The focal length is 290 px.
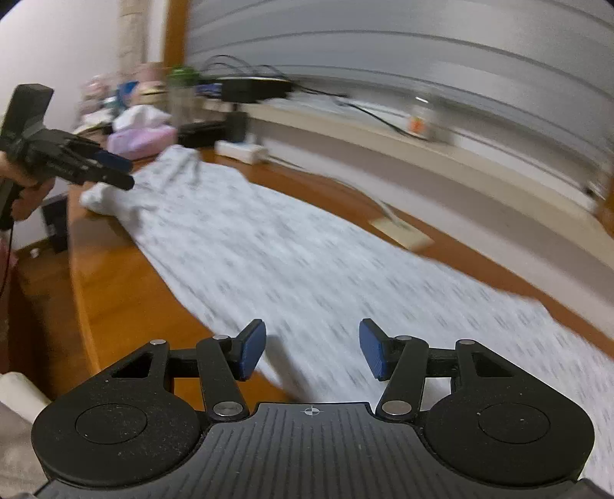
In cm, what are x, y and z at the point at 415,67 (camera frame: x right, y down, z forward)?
(16.3, -30.7, 37.0)

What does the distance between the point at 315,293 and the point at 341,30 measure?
51.7cm

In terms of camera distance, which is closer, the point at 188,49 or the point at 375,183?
the point at 375,183

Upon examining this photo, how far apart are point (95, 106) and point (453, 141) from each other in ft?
5.57

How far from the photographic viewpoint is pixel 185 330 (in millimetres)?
191

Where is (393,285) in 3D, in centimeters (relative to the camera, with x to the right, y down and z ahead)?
(7.0, 2.5, 24.6)

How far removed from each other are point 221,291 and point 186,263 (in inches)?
2.14

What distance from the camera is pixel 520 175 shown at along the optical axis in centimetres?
31.7

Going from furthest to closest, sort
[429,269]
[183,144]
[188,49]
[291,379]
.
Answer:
[188,49], [183,144], [429,269], [291,379]

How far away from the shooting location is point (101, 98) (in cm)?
113.6

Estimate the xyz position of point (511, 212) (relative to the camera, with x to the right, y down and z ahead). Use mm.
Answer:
(248, -57, 296)

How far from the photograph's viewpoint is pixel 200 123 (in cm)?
60.8

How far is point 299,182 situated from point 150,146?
1.180ft

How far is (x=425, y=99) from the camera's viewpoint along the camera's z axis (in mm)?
348

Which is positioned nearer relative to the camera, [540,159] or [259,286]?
[259,286]

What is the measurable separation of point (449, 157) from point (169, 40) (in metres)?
1.20

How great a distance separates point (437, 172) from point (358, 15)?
0.36 meters

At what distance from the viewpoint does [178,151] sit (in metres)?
0.42

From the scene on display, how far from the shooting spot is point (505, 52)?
0.26 meters

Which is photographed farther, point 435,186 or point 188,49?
point 188,49

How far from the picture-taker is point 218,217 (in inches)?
11.94

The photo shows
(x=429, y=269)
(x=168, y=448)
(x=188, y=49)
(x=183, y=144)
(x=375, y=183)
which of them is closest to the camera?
(x=168, y=448)

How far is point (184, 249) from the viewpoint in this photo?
0.822ft
